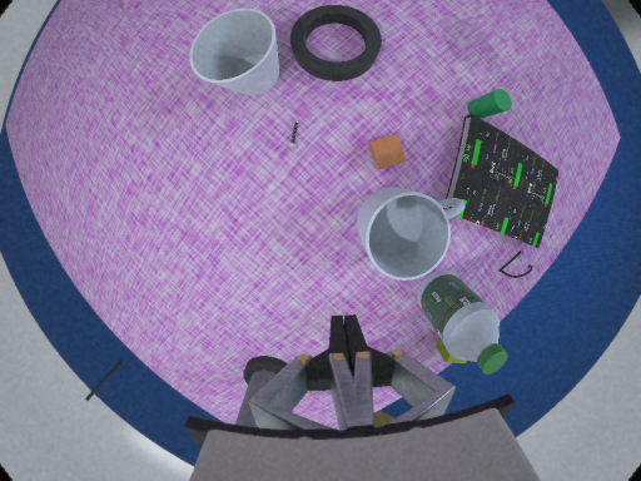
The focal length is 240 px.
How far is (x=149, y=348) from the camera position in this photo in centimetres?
38.4

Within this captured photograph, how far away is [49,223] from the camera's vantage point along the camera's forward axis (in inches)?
12.57

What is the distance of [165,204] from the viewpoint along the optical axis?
0.301 meters

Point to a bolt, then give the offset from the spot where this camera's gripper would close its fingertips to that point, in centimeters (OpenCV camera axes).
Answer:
(293, 137), offset (-4.5, -17.3, 13.0)

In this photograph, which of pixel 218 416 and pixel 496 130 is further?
pixel 218 416

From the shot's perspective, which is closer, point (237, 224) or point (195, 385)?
point (237, 224)

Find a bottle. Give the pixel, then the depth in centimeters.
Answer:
[462,321], 21.0 centimeters

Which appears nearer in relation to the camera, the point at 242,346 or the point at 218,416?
the point at 242,346

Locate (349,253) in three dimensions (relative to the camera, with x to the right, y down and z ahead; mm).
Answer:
(38, 17, 311)

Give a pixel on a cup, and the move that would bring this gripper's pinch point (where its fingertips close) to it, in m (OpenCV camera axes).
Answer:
[237, 51], offset (-0.115, -0.281, 0.084)

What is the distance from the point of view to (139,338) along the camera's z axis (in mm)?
379

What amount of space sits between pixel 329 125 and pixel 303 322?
270mm

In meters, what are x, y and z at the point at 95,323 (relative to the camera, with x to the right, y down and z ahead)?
(-2.156, 0.799, 1.519)

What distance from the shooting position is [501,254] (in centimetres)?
30.3

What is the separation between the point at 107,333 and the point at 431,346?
8.494 ft

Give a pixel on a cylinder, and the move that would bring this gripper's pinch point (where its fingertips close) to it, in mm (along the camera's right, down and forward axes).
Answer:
(490, 104), offset (183, -208, 65)

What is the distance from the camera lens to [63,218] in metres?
0.314

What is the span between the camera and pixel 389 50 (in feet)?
0.773

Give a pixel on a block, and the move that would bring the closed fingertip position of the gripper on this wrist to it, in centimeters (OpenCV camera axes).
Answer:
(387, 152), offset (6.2, -15.0, 11.6)

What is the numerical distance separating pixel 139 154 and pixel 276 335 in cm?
35.1

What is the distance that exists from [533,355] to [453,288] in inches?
93.78

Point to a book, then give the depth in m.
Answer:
(502, 183), 0.258 m

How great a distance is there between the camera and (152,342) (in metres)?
0.377
